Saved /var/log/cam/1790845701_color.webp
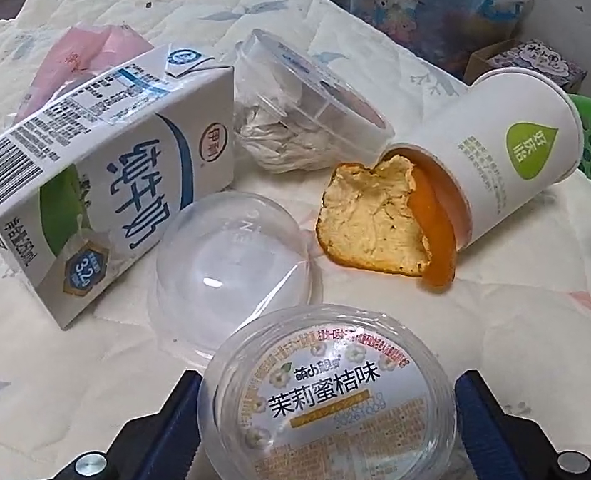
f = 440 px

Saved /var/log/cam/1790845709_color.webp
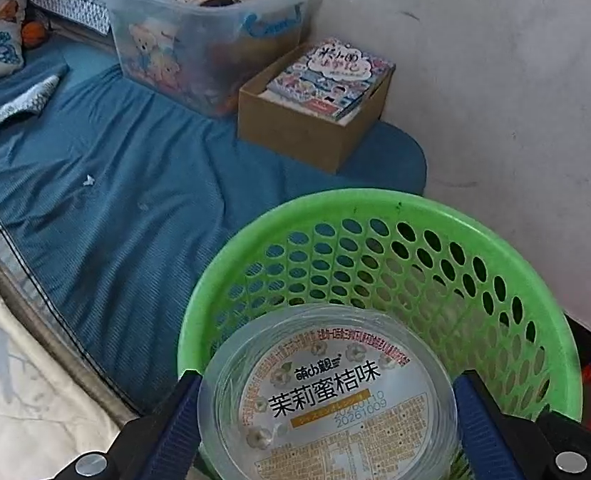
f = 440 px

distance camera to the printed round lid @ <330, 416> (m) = 0.108
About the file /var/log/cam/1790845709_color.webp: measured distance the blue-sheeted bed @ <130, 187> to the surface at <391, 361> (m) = 0.683
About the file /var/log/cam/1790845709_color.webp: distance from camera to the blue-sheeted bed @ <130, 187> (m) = 0.712
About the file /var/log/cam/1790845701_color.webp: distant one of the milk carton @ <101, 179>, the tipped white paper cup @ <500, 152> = tipped white paper cup
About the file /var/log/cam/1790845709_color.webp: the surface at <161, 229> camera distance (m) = 0.662
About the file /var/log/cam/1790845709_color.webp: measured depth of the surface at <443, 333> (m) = 0.391
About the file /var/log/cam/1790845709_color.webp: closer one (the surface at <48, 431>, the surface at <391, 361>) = surface at <391, 361>
